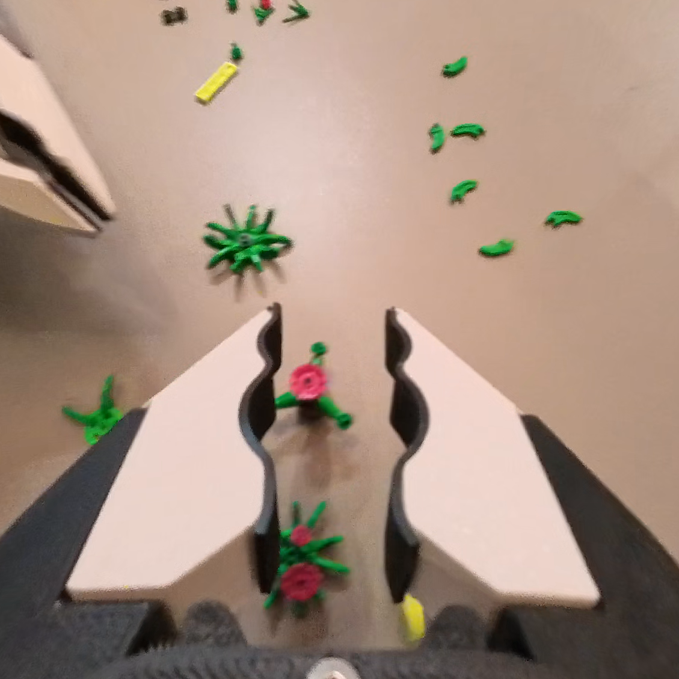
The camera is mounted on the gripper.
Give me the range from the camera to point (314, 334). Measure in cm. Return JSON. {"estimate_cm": 24.0}
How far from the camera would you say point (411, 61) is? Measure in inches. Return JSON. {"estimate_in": 12.1}
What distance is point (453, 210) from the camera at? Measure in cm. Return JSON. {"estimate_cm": 26.7}
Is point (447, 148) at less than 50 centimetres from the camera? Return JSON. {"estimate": true}
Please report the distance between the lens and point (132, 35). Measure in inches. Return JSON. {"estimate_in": 12.4}
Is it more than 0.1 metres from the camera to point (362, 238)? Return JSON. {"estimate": true}
